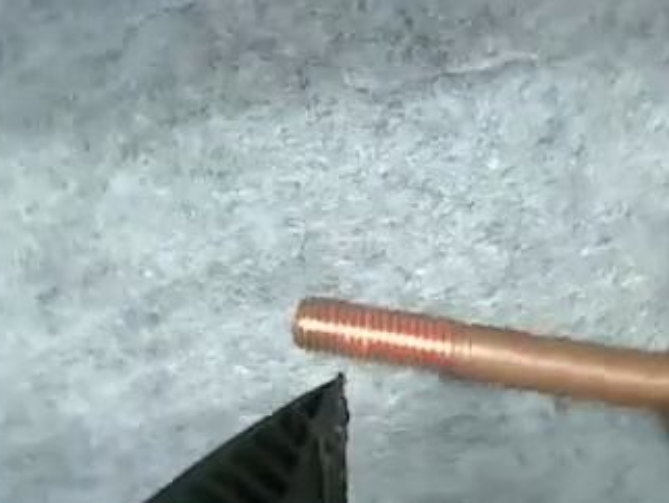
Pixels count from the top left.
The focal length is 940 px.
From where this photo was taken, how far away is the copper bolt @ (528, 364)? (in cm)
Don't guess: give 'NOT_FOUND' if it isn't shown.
15.7 centimeters
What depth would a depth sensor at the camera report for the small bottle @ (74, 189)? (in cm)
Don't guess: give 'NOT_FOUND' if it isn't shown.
NOT_FOUND
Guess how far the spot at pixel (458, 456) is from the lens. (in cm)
16.8 centimeters
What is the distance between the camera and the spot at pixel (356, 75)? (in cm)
14.8 centimeters
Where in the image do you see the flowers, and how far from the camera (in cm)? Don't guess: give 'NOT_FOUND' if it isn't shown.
NOT_FOUND
